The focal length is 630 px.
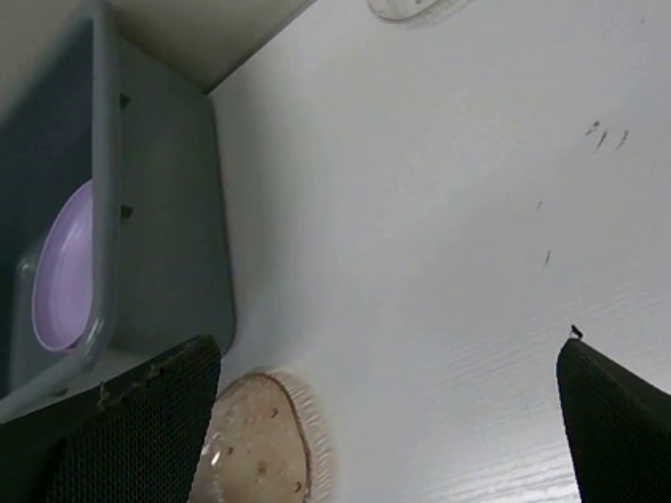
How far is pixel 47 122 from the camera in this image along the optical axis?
74.8cm

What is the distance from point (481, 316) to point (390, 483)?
131mm

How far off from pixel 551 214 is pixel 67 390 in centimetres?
38.5

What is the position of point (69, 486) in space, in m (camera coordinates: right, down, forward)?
(-0.037, 0.033, 0.090)

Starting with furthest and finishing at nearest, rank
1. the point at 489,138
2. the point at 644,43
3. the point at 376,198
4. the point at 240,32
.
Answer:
1. the point at 240,32
2. the point at 376,198
3. the point at 489,138
4. the point at 644,43

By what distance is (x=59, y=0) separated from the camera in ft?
2.089

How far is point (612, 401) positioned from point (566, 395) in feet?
0.109

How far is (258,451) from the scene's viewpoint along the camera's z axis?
0.523 meters

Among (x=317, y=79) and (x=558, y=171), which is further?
(x=317, y=79)

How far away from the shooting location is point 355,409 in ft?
1.517

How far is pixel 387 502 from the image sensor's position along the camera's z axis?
0.422 metres

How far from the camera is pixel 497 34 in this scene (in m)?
0.457

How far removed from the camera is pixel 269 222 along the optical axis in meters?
0.589

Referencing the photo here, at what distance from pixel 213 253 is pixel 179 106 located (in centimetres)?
16.1

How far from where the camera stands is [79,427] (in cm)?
9.4

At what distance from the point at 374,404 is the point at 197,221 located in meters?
0.252

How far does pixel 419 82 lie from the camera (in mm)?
501

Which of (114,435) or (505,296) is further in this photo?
(505,296)

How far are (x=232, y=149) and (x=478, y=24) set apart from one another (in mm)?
295

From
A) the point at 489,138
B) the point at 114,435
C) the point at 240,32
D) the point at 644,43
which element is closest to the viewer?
the point at 114,435

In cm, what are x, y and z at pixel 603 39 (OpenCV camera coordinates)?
(17.4, -13.9, 39.4)

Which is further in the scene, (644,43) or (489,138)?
(489,138)

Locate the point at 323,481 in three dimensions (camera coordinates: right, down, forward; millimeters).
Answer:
(-9, 172, 466)
